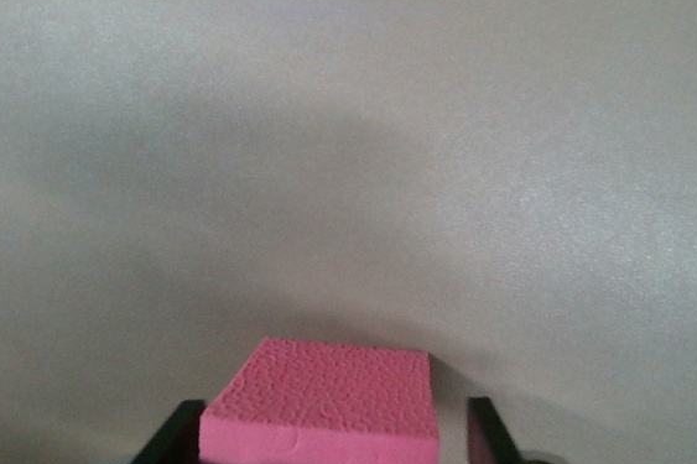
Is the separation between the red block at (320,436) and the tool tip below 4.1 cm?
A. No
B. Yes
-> A
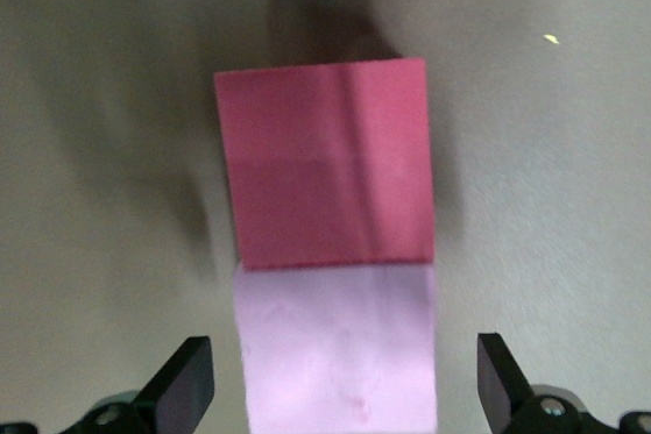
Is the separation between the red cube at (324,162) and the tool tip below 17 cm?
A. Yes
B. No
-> A
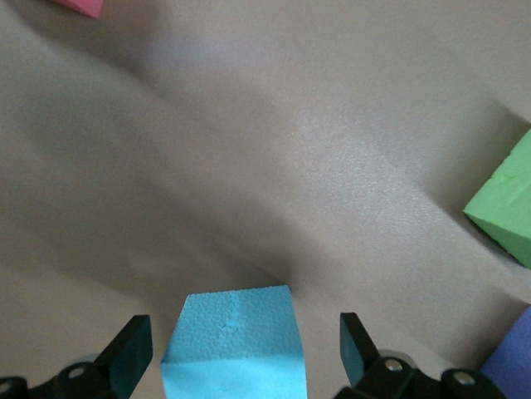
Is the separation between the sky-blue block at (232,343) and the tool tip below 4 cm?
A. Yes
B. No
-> A
